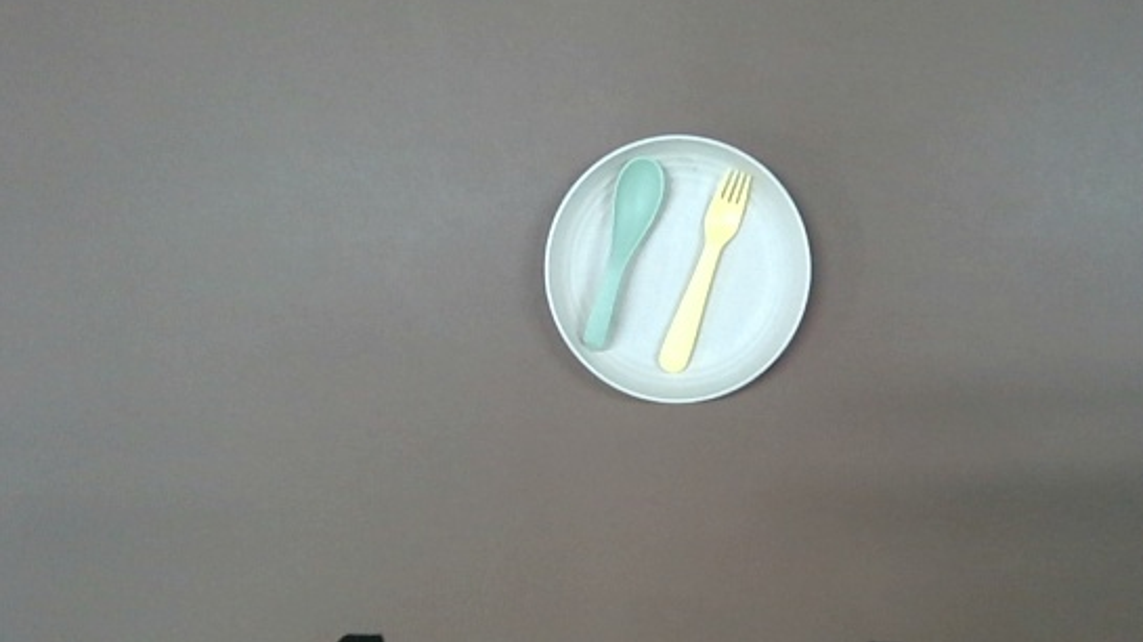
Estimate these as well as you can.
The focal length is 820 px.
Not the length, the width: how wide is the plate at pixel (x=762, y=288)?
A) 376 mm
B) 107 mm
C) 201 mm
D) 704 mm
C
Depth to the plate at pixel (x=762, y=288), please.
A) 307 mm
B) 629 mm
B
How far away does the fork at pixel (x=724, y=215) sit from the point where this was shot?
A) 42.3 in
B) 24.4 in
B
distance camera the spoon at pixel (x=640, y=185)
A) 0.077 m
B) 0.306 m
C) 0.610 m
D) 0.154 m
C
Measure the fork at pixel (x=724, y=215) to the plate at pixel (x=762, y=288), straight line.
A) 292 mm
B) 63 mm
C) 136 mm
B
